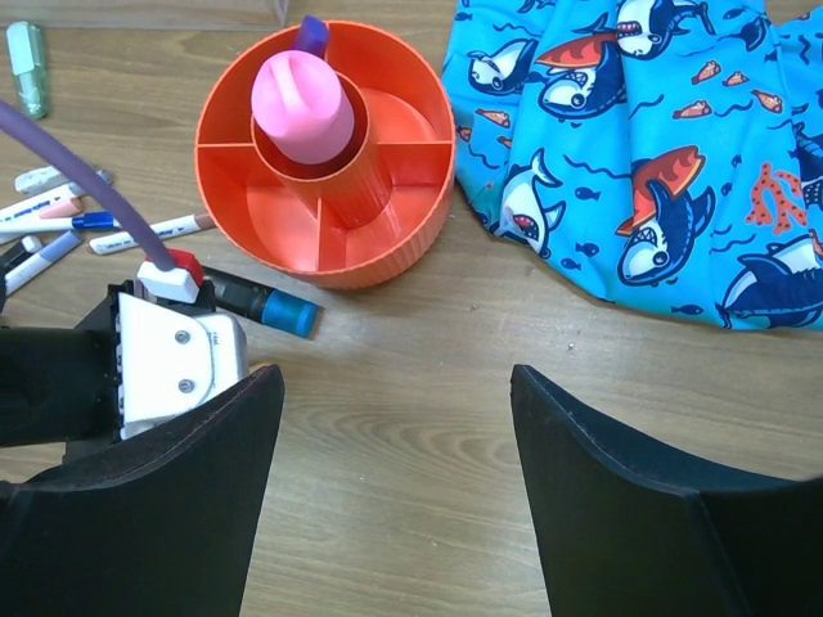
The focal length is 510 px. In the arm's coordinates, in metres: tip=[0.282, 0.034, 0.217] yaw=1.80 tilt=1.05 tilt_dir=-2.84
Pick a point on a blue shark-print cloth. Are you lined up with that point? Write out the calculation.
Blue shark-print cloth: at (641, 135)
Spot straight below the gripper: (446, 390)
Error right in the image ≈ 0.125 m
Error up in the image ≈ 0.147 m
Image right, in the arm's axes = (cos(yaw), sin(yaw)) = (cos(1.80), sin(1.80)) = (-0.227, 0.974)
Image up, in the arm's axes = (-sin(yaw), cos(yaw)) = (-0.974, -0.227)
Move = error right × image right + error up × image up = 0.125 × (-0.227, 0.974) + 0.147 × (-0.974, -0.227) = (-0.172, 0.088) m
New position = tip + move = (0.282, 0.034) + (-0.172, 0.088) = (0.110, 0.122) m
Distance to move = √((-0.172)² + 0.088²) = 0.193 m
Lined up (within 0.02 m)? 0.193 ≥ 0.02, so no
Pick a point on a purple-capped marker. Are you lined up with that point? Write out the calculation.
Purple-capped marker: at (313, 35)
Spot straight below the gripper: (446, 390)
Error right in the image ≈ -0.059 m
Error up in the image ≈ 0.189 m
Image right, in the arm's axes = (cos(yaw), sin(yaw)) = (cos(1.80), sin(1.80)) = (-0.227, 0.974)
Image up, in the arm's axes = (-sin(yaw), cos(yaw)) = (-0.974, -0.227)
Move = error right × image right + error up × image up = -0.059 × (-0.227, 0.974) + 0.189 × (-0.974, -0.227) = (-0.171, -0.100) m
New position = tip + move = (0.282, 0.034) + (-0.171, -0.100) = (0.111, -0.066) m
Distance to move = √((-0.171)² + (-0.100)²) = 0.198 m
Lined up (within 0.02 m)? 0.198 ≥ 0.02, so no
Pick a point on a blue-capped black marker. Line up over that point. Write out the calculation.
Blue-capped black marker: at (241, 296)
Spot straight below the gripper: (446, 390)
Error right in the image ≈ -0.143 m
Error up in the image ≈ 0.067 m
Image right, in the arm's axes = (cos(yaw), sin(yaw)) = (cos(1.80), sin(1.80)) = (-0.227, 0.974)
Image up, in the arm's axes = (-sin(yaw), cos(yaw)) = (-0.974, -0.227)
Move = error right × image right + error up × image up = -0.143 × (-0.227, 0.974) + 0.067 × (-0.974, -0.227) = (-0.033, -0.154) m
New position = tip + move = (0.282, 0.034) + (-0.033, -0.154) = (0.249, -0.120) m
Distance to move = √((-0.033)² + (-0.154)²) = 0.157 m
Lined up already (within 0.02 m)? 0.157 ≥ 0.02, so no
